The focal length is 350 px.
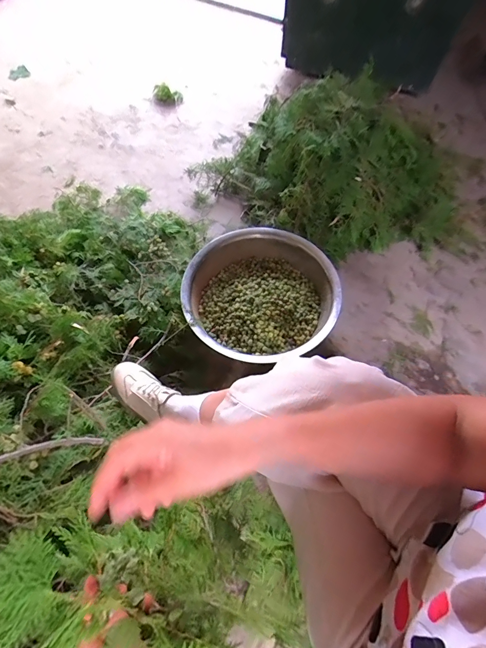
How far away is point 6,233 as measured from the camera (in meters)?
1.067

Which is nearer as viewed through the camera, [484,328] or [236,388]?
[236,388]

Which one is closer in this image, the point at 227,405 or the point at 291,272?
the point at 227,405

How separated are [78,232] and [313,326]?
2.673 feet

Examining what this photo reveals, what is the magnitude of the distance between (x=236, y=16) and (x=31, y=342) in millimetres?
2041

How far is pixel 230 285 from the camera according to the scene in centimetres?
107.9

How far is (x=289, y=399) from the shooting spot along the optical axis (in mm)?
436

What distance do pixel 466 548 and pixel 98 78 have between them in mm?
2213

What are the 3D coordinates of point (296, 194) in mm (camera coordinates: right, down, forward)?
(174, -426, 1131)

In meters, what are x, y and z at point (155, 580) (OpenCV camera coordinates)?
(-0.088, 0.256, 0.346)

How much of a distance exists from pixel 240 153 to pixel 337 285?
71.7 cm

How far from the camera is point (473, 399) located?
1.108 ft

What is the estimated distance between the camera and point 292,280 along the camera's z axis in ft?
3.535

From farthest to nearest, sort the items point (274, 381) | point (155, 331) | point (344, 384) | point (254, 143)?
point (254, 143), point (155, 331), point (274, 381), point (344, 384)

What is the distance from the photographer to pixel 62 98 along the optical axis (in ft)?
5.441

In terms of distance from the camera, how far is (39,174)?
4.571 feet

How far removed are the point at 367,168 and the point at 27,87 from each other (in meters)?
1.707

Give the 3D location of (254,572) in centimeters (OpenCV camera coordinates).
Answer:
(2.6, 55.1, 76.6)

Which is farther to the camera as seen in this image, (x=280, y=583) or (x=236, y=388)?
(x=280, y=583)

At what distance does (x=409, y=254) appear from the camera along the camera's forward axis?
1.232 m

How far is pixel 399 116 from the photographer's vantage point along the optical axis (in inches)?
49.38

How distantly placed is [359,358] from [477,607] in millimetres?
822

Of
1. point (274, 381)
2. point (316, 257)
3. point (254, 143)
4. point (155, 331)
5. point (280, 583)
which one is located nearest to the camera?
point (274, 381)
